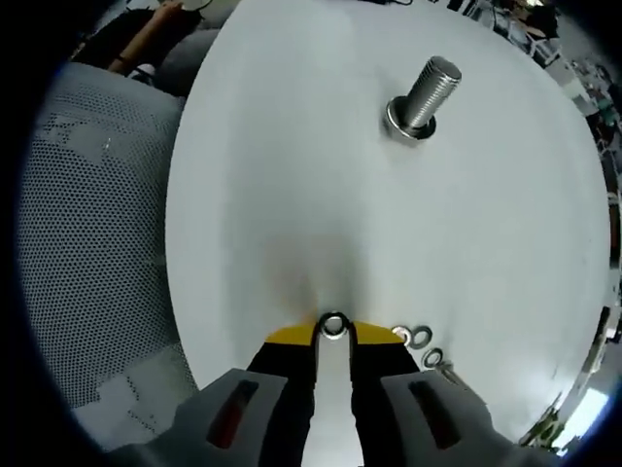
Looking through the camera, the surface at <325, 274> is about thirteen centimetres away.
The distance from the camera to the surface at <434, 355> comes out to twelve centimetres.
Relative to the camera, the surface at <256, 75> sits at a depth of thirteen centimetres.
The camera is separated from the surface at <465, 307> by thirteen centimetres.
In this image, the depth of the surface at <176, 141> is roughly thirteen centimetres.
